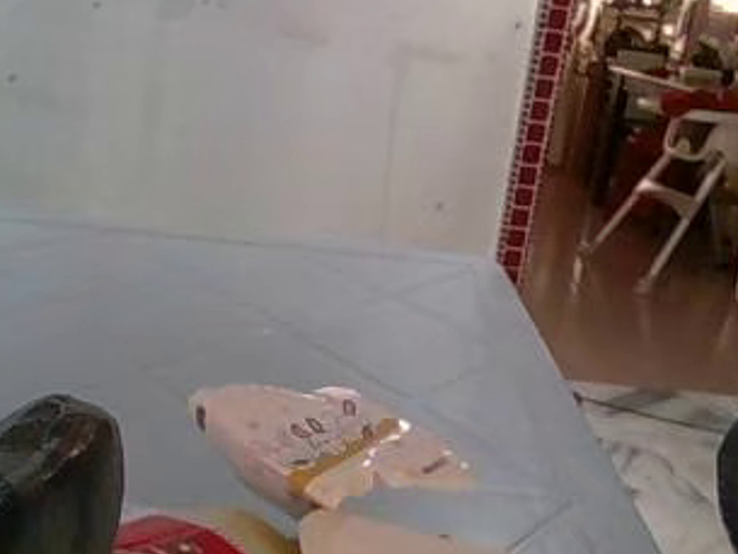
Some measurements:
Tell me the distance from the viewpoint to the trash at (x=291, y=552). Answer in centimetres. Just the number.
34

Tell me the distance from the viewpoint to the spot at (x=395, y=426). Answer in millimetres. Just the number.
380

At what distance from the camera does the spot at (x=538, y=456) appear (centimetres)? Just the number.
47

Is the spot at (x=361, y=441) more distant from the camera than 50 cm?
Nope

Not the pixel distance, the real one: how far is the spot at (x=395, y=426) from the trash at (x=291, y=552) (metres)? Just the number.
0.07

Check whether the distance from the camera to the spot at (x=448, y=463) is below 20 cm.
Nope

